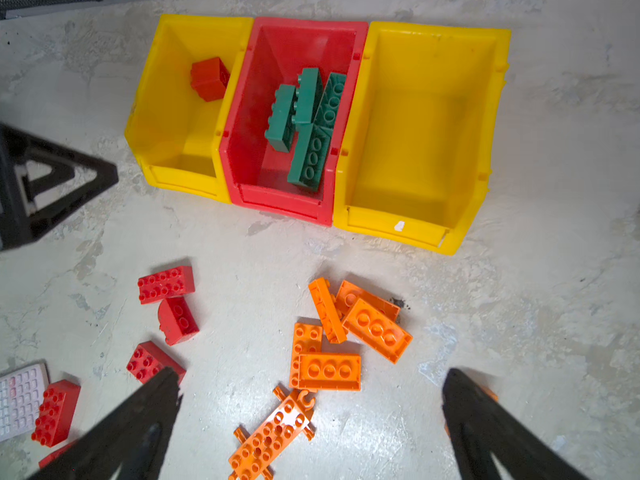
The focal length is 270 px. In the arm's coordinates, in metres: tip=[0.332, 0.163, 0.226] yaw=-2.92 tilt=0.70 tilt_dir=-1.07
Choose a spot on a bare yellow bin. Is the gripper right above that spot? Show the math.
Bare yellow bin: at (415, 155)
Spot straight below the gripper: (349, 329)
Offset right in the image ≈ 0.078 m
Offset up in the image ≈ 0.172 m
Image right, in the arm's axes = (cos(yaw), sin(yaw)) = (cos(-2.92), sin(-2.92)) = (-0.976, -0.220)
Image up, in the arm's axes = (-sin(yaw), cos(yaw)) = (0.220, -0.976)
Move = offset right × image right + offset up × image up = 0.078 × (-0.976, -0.220) + 0.172 × (0.220, -0.976) = (-0.038, -0.185) m
Target = tip + move = (0.332, 0.163) + (-0.038, -0.185) = (0.294, -0.022) m
Length of the move = √((-0.038)² + (-0.185)²) = 0.189 m
Lined up (within 0.02 m)? 0.189 ≥ 0.02, so no
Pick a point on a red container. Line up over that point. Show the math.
Red container: at (289, 45)
Spot straight below the gripper: (349, 329)
Offset right in the image ≈ -0.051 m
Offset up in the image ≈ 0.280 m
Image right, in the arm's axes = (cos(yaw), sin(yaw)) = (cos(-2.92), sin(-2.92)) = (-0.976, -0.220)
Image up, in the arm's axes = (-sin(yaw), cos(yaw)) = (0.220, -0.976)
Move = offset right × image right + offset up × image up = -0.051 × (-0.976, -0.220) + 0.280 × (0.220, -0.976) = (0.111, -0.262) m
Target = tip + move = (0.332, 0.163) + (0.111, -0.262) = (0.443, -0.099) m
Length of the move = √(0.111² + (-0.262)²) = 0.285 m
Lined up already (within 0.02 m)? 0.285 ≥ 0.02, so no
